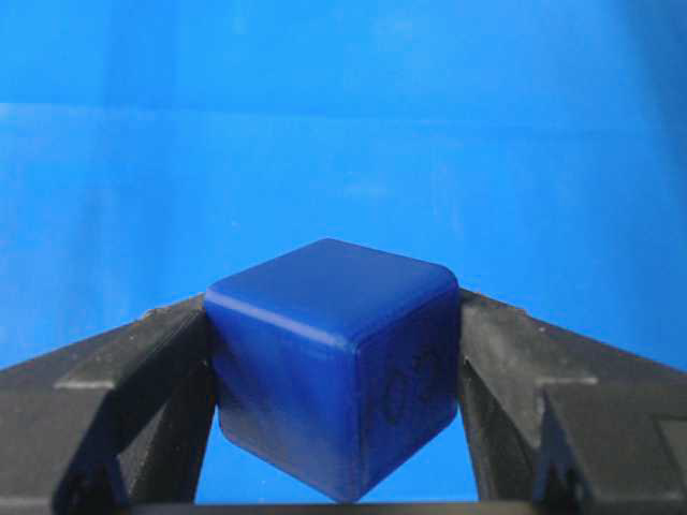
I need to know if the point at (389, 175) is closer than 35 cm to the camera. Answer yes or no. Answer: No.
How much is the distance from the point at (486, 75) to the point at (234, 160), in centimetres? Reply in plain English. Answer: Somewhere around 21.0 cm.
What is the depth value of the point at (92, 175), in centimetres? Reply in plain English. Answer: 48.3 cm or so.
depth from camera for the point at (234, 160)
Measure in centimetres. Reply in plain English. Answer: About 49.7 cm from the camera.
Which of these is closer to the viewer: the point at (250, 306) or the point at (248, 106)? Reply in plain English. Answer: The nearer one is the point at (250, 306).
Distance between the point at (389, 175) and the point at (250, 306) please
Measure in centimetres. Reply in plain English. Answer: Somewhere around 38.3 cm.
